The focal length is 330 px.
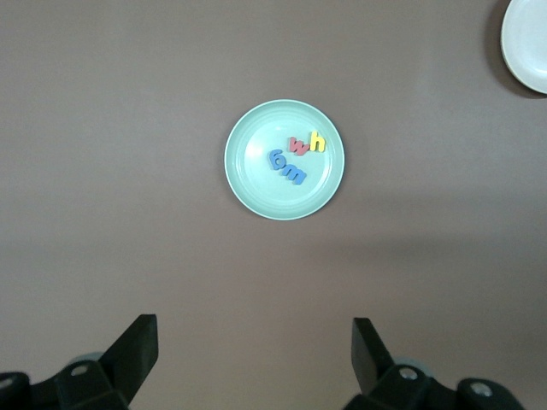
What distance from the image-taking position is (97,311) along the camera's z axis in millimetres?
623

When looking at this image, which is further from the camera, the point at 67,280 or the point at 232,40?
the point at 67,280

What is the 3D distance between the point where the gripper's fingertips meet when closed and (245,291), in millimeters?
458

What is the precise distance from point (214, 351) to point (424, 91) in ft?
1.975

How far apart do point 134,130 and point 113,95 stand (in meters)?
0.069

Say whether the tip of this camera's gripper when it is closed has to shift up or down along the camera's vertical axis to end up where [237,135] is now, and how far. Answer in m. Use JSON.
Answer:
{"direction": "up", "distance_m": 0.185}

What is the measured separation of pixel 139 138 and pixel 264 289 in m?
0.350

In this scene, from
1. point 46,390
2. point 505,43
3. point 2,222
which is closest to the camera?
point 46,390

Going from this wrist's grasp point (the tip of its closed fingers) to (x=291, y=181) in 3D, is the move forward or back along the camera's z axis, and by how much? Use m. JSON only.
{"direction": "forward", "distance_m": 0.413}

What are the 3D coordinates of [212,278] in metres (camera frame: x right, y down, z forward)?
(-0.117, 0.128, 0.609)

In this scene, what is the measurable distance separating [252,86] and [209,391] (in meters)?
0.575

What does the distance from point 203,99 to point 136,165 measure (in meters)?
0.167

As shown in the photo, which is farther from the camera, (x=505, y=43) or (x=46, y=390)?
(x=505, y=43)

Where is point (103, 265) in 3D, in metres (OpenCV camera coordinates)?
(-0.320, 0.105, 0.611)

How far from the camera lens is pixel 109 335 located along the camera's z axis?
2.063 ft

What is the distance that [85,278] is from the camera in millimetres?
615

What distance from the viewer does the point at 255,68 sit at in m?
0.560

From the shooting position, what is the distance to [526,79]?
21.09 inches

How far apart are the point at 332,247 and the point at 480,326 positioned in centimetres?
31.9

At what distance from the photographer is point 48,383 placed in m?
0.106

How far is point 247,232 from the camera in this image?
597mm

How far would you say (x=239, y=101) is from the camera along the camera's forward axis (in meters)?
0.567

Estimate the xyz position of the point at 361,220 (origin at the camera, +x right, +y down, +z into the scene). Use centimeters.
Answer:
(15.2, 2.2, 58.9)

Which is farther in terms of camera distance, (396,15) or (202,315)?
(202,315)

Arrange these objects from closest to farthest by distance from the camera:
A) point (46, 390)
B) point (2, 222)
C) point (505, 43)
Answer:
point (46, 390), point (505, 43), point (2, 222)

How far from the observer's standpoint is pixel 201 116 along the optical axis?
57.2cm

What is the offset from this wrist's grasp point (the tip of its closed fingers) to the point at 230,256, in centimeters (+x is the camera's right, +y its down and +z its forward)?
(-7.3, 2.5, 43.9)
